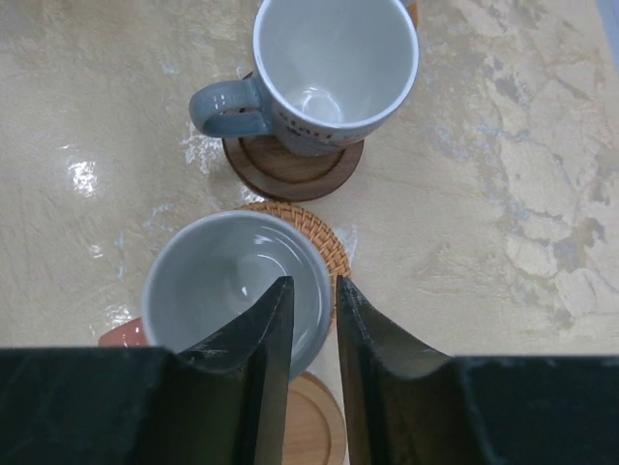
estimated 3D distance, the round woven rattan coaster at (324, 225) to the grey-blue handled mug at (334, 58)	94 millimeters
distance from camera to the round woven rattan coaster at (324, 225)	237 millimeters
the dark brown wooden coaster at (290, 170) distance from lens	234 millimeters
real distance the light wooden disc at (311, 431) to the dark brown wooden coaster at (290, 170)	158 millimeters
